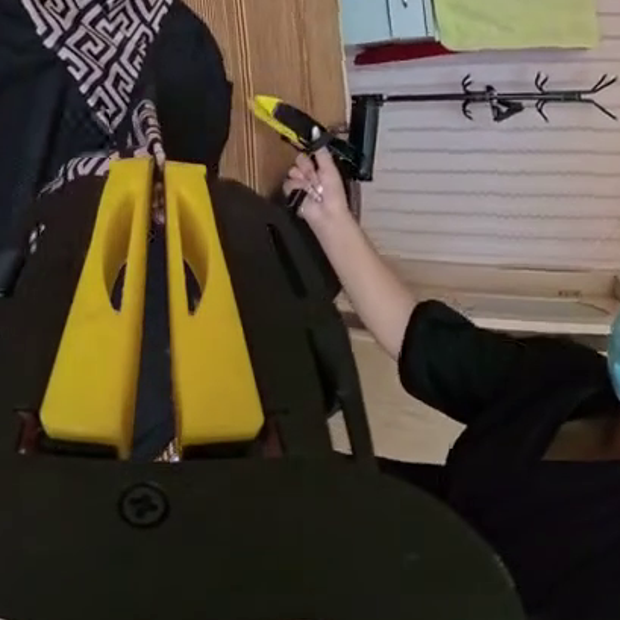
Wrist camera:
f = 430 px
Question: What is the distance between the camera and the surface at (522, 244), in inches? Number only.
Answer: 111.6

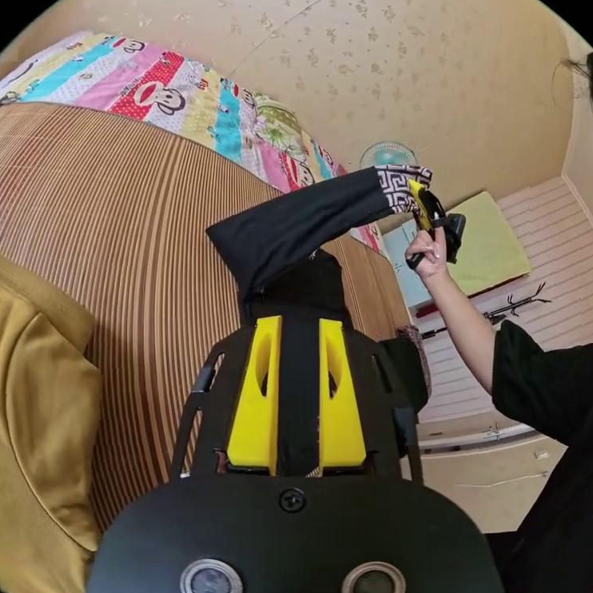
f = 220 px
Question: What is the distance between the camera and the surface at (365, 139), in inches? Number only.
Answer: 55.0

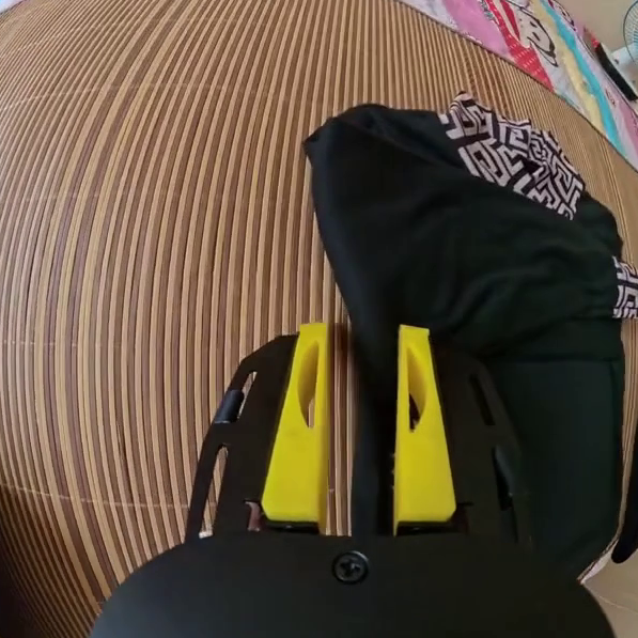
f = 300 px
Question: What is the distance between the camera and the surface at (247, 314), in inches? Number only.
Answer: 7.3

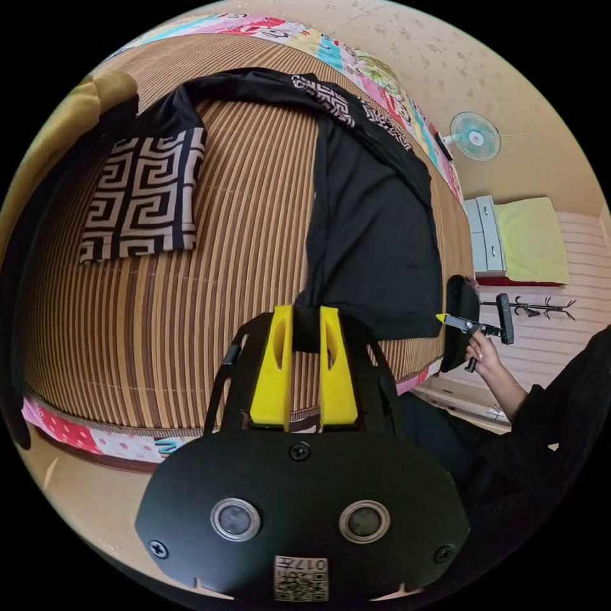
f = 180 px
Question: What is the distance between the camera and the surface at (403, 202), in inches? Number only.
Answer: 13.0

